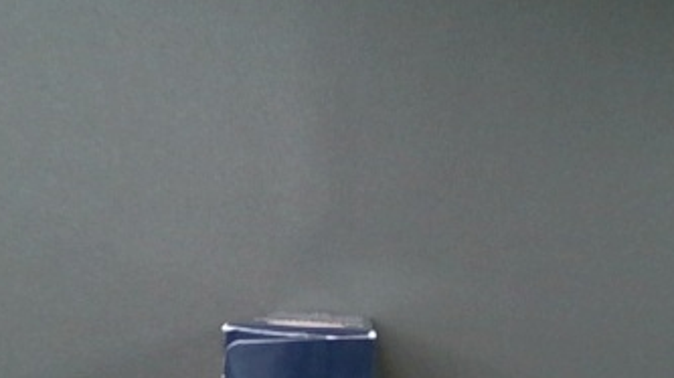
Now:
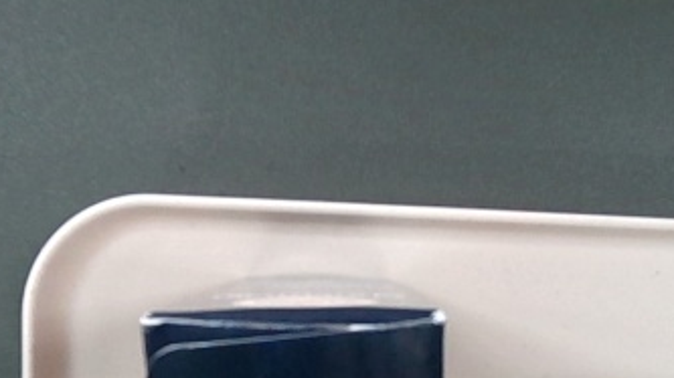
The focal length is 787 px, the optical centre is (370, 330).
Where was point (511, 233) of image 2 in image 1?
out of view
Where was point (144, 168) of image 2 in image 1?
out of view
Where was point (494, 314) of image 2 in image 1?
out of view
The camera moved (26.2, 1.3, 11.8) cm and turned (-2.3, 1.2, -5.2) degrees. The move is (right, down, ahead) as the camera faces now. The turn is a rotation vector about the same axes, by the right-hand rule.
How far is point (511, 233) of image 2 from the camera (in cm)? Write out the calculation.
Same point in image 1: out of view, so can't triangulate
Estimated depth ≈ 22.5 cm
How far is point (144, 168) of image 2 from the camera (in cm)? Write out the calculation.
Same point in image 1: out of view, so can't triangulate
Estimated depth ≈ 22.2 cm
